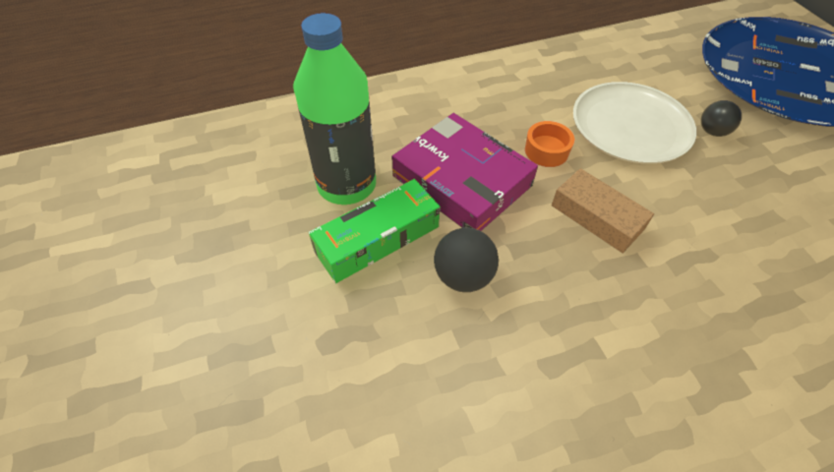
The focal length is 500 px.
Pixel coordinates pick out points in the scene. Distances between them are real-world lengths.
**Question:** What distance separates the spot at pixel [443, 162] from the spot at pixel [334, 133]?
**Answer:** Roughly 121 mm.

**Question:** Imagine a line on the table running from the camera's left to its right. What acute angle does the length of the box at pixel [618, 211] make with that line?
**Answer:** Roughly 45°.

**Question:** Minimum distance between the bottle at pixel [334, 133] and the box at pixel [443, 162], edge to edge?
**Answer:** Roughly 17 mm.

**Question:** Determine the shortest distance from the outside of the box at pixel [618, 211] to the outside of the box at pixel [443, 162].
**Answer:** Roughly 30 mm.

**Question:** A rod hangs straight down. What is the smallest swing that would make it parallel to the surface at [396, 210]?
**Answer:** Roughly 90°.

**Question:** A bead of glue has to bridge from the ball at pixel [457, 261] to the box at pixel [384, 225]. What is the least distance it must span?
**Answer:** Roughly 31 mm.

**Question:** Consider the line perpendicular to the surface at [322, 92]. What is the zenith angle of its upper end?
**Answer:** Roughly 62°.

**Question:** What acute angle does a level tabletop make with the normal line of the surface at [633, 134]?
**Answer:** Roughly 90°.

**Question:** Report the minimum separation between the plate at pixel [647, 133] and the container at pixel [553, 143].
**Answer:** Roughly 18 mm.

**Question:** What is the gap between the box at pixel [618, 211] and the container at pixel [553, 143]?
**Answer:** Roughly 29 mm.

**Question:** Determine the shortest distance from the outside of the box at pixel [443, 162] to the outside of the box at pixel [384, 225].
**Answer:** Roughly 7 mm.

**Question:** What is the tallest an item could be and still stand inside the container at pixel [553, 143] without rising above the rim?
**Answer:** Roughly 17 mm.

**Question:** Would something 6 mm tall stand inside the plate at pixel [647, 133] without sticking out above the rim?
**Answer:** Yes.

